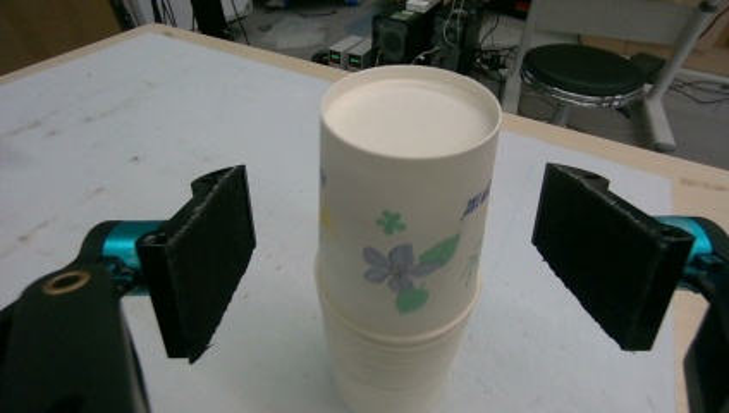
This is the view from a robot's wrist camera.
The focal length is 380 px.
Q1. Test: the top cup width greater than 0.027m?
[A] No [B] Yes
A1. B

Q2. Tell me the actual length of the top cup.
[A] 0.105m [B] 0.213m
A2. A

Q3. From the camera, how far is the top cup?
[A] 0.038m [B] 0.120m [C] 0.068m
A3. B

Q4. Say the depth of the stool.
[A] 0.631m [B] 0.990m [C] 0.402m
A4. B

